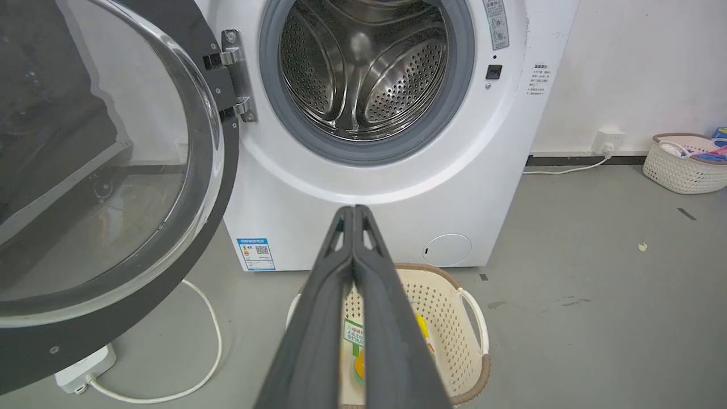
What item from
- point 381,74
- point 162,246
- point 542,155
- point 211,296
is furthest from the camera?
point 542,155

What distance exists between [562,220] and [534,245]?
0.183m

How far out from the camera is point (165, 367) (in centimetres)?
53.2

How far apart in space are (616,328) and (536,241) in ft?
0.909

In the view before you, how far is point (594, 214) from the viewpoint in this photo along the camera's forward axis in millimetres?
889

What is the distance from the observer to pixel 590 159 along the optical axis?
111.6cm

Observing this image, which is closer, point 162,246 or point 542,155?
point 162,246

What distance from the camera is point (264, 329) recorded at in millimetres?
592

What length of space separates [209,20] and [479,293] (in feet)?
2.464

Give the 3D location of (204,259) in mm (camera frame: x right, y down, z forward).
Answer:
(-430, 172, 759)

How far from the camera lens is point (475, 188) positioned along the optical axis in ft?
1.799

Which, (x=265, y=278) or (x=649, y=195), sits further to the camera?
(x=649, y=195)

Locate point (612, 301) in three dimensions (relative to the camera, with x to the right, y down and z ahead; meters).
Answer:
(0.598, 0.246, 0.631)

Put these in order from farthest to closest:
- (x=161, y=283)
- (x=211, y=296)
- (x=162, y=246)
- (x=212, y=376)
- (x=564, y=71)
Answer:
(x=564, y=71) → (x=211, y=296) → (x=212, y=376) → (x=161, y=283) → (x=162, y=246)

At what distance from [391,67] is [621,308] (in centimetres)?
81.3

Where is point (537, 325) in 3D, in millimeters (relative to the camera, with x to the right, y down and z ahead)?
(385, 280, 594)

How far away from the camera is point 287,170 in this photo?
540 mm

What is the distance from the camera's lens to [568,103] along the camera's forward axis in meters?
0.997

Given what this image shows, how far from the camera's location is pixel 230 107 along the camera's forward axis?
16.49 inches

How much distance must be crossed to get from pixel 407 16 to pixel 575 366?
2.731 feet

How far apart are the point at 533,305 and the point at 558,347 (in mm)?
100

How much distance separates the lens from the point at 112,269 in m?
0.310
